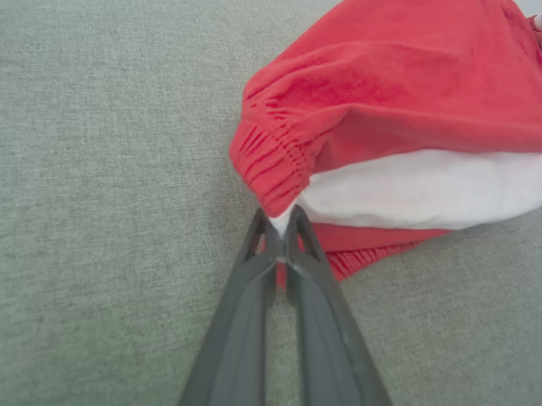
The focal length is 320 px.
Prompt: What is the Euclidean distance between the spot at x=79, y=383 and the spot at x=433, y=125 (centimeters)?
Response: ~14.9cm

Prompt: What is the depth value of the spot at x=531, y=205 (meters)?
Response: ~0.143m

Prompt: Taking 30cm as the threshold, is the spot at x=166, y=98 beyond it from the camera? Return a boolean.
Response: false

